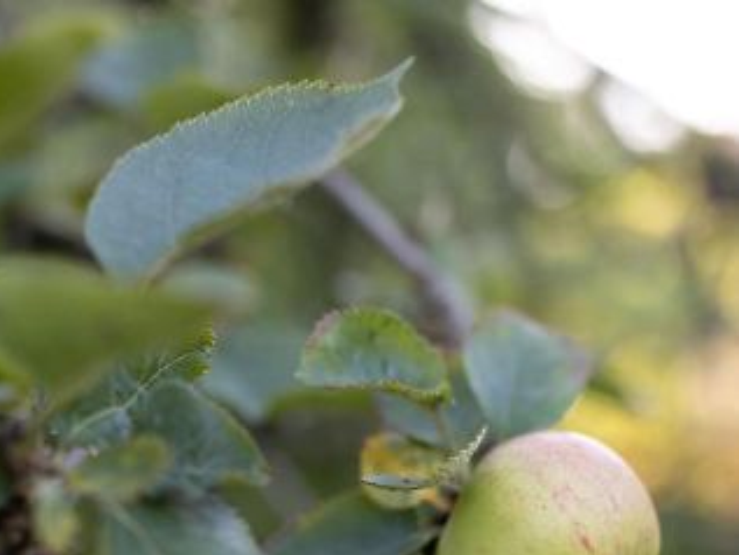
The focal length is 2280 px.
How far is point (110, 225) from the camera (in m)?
0.469
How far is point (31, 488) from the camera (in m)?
0.445
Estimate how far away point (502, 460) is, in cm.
53.1
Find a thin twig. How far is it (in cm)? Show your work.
Position in the image: (406, 257)
Edges: (334, 171), (467, 334)
Size in the image = sqrt((467 - 334)^2 + (334 - 171)^2) = 210 px
Actual size: about 6.8 cm
Distance = focal length * actual size / size in the image = 2280 * 6.8 / 210 = 73.8 cm
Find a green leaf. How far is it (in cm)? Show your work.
Position in the image: (229, 166)
Edges: (87, 239), (404, 71)
Size in the image = sqrt((404 - 87)^2 + (239 - 71)^2) = 359 px
Actual size: about 7.3 cm
Distance = focal length * actual size / size in the image = 2280 * 7.3 / 359 = 46.4 cm
